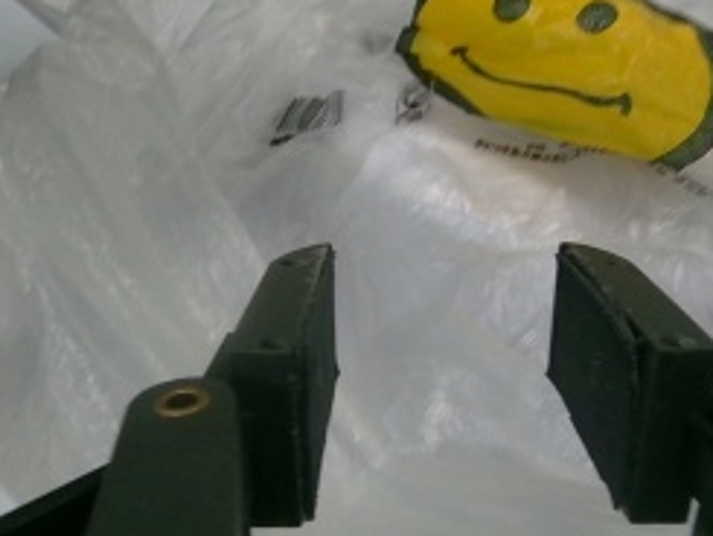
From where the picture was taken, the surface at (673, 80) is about 170 mm away.
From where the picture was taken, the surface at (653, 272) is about 169 mm away.
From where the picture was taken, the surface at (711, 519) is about 67 mm away.
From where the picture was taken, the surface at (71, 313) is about 228 mm away.
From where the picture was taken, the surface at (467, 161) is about 214 mm away.
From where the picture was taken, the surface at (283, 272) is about 98 mm away.
